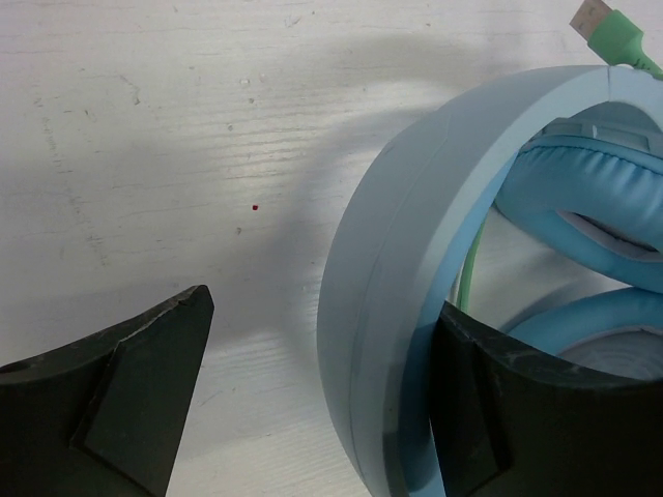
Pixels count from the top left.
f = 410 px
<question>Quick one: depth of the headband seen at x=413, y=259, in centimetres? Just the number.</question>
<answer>10.0</answer>
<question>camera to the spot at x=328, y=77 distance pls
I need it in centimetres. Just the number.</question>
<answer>17.2</answer>
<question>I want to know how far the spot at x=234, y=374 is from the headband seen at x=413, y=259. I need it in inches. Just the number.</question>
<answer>4.5</answer>
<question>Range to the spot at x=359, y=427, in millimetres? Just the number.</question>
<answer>112</answer>
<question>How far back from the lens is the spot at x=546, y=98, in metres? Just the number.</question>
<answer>0.106</answer>
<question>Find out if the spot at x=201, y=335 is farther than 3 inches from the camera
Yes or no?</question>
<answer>yes</answer>
